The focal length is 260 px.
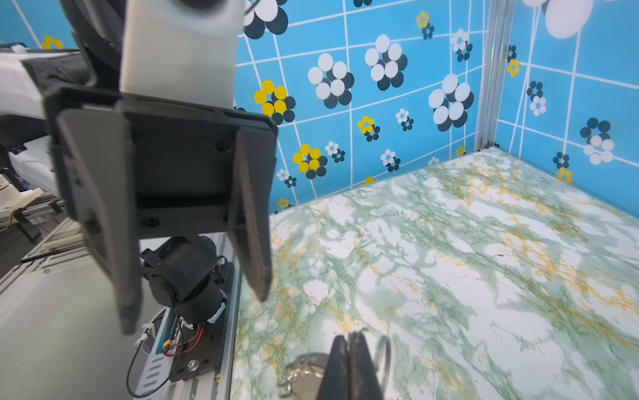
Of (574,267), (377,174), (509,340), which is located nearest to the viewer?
(509,340)

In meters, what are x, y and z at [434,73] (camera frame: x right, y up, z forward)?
(0.298, 0.304, 0.656)

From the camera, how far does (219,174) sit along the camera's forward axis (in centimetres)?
15.4

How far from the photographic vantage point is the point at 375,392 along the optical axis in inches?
2.60

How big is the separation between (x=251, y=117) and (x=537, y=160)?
772 mm

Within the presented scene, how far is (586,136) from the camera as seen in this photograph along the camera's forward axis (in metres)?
0.51

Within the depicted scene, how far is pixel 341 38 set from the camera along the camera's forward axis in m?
0.58

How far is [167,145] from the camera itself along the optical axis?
0.13 meters

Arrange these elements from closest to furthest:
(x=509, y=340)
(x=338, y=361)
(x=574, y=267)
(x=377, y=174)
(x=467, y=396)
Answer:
(x=338, y=361) < (x=467, y=396) < (x=509, y=340) < (x=574, y=267) < (x=377, y=174)

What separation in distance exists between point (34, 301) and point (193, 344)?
42.1 centimetres

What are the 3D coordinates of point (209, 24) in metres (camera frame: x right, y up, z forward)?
(-0.046, 0.070, 0.116)

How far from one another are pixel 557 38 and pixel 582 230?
377 millimetres

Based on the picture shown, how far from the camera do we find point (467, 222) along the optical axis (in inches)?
19.99

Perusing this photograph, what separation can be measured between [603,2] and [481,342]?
0.59 m

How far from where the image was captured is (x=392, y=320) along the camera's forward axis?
1.247 feet

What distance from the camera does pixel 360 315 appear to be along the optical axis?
397 mm

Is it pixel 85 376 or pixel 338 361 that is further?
pixel 85 376

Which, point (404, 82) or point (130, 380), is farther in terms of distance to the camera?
point (404, 82)

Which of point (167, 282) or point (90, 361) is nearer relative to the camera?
point (167, 282)

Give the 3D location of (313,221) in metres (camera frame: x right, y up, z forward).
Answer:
(-0.011, -0.046, 0.607)

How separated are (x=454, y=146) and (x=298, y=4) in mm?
554

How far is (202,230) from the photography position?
0.532ft

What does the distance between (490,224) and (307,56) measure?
1.671 feet
